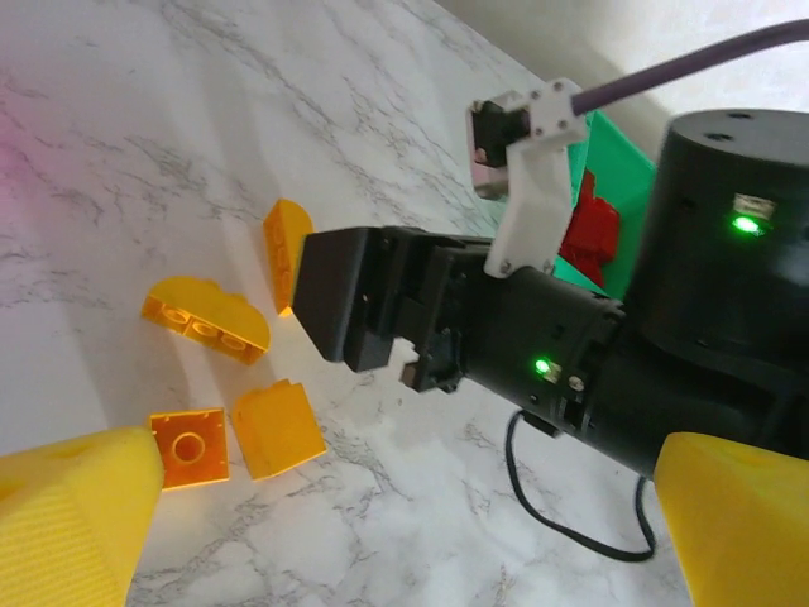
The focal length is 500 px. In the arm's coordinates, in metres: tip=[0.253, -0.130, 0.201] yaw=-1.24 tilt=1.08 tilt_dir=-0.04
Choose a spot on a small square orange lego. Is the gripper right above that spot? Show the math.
Small square orange lego: at (190, 436)
Spot straight below the gripper: (190, 500)
Gap right in the picture ≈ -0.013 m
Gap up in the picture ≈ 0.024 m
Picture right, in the arm's axes = (cos(yaw), sin(yaw)) = (cos(-1.24), sin(-1.24)) = (0.325, -0.946)
Picture up, in the arm's axes = (-sin(yaw), cos(yaw)) = (0.946, 0.325)
Move = gap right × picture right + gap up × picture up = -0.013 × (0.325, -0.946) + 0.024 × (0.946, 0.325) = (0.018, 0.020) m
Goal = tip + move = (0.253, -0.130) + (0.018, 0.020) = (0.271, -0.110) m
Distance to move = √(0.018² + 0.020²) = 0.027 m
Lined up (within 0.02 m)? 0.027 ≥ 0.02, so no
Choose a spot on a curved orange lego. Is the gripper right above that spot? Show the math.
Curved orange lego: at (186, 304)
Spot straight below the gripper: (190, 500)
Gap right in the picture ≈ -0.025 m
Gap up in the picture ≈ 0.087 m
Picture right, in the arm's axes = (cos(yaw), sin(yaw)) = (cos(-1.24), sin(-1.24)) = (0.325, -0.946)
Picture up, in the arm's axes = (-sin(yaw), cos(yaw)) = (0.946, 0.325)
Move = gap right × picture right + gap up × picture up = -0.025 × (0.325, -0.946) + 0.087 × (0.946, 0.325) = (0.074, 0.052) m
Goal = tip + move = (0.253, -0.130) + (0.074, 0.052) = (0.327, -0.078) m
Distance to move = √(0.074² + 0.052²) = 0.090 m
Lined up (within 0.02 m)? 0.090 ≥ 0.02, so no
